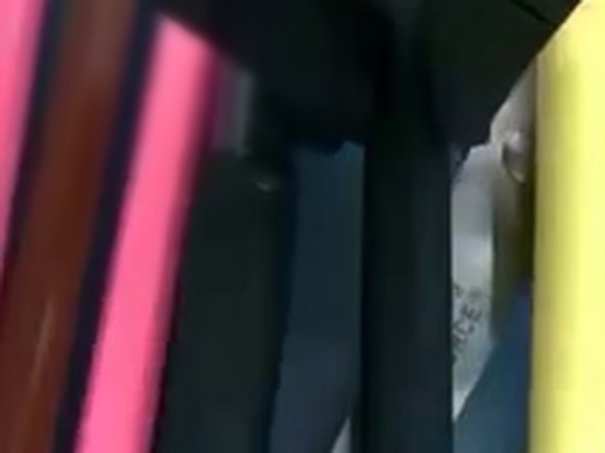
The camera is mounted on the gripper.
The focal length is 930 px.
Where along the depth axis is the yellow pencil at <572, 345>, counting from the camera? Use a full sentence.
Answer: From the look of it, the yellow pencil at <572, 345> is 9.7 cm from the camera.
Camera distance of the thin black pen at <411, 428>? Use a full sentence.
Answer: The camera is separated from the thin black pen at <411, 428> by 9.1 cm.
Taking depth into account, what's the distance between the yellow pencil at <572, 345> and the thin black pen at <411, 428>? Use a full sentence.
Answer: The real-world distance between the yellow pencil at <572, 345> and the thin black pen at <411, 428> is approximately 2.1 cm.
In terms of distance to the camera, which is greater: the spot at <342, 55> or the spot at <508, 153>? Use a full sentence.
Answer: Out of the spot at <342, 55> and the spot at <508, 153>, the one further from the camera is the spot at <508, 153>.
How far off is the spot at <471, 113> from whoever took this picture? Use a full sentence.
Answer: The spot at <471, 113> is at a depth of 9.6 cm.
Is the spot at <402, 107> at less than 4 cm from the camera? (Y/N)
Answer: N.
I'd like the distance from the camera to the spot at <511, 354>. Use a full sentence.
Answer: The distance from the camera to the spot at <511, 354> is 10.5 cm.
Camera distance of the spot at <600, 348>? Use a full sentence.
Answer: The spot at <600, 348> has a depth from the camera of 9.8 cm.
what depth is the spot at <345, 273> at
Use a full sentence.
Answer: The depth at the spot at <345, 273> is 10.8 cm.
